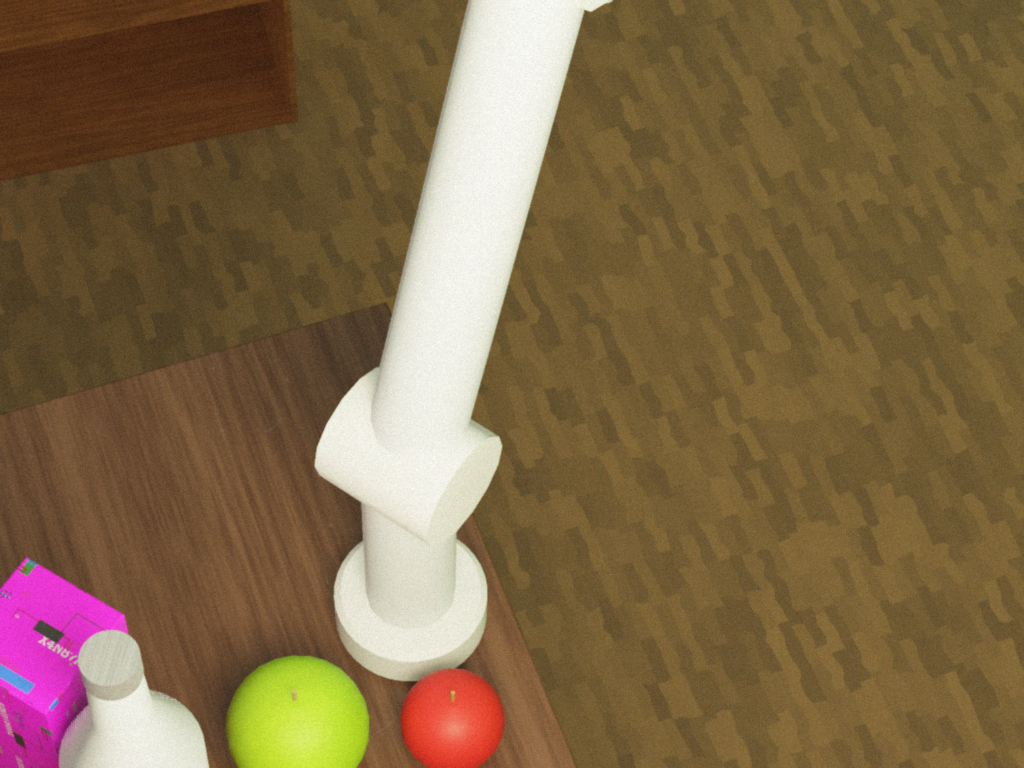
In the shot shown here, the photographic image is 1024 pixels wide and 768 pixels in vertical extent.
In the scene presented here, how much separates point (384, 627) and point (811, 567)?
98.3cm

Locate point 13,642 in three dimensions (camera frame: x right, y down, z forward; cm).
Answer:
(-26.1, 13.5, 138.2)

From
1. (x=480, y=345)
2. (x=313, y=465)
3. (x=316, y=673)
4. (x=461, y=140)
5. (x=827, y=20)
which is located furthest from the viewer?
(x=827, y=20)

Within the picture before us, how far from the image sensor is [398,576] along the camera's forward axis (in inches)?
60.33

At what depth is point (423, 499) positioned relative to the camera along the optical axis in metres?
1.428

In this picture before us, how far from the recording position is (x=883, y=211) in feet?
8.941

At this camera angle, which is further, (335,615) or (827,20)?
(827,20)

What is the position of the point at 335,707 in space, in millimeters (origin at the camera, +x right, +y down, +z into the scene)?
(-102, 186, 1520)

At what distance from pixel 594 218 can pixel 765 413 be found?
0.932 feet

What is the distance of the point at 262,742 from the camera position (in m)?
1.512

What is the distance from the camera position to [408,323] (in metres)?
1.377

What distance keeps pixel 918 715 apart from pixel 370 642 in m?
0.969

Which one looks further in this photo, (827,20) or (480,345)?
(827,20)

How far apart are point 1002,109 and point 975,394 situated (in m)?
0.361

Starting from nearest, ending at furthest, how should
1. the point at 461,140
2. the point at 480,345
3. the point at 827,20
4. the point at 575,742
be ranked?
the point at 461,140
the point at 480,345
the point at 575,742
the point at 827,20

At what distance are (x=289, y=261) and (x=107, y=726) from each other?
1.392 m

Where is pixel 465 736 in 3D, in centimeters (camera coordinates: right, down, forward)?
(-2.7, 20.5, 153.6)

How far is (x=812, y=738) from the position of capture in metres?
2.409

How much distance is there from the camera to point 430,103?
278.4 centimetres

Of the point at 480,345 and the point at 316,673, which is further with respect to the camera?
the point at 316,673

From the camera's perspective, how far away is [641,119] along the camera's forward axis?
9.122 feet

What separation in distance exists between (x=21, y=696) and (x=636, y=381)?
1308 millimetres

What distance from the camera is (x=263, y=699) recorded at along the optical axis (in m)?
1.519
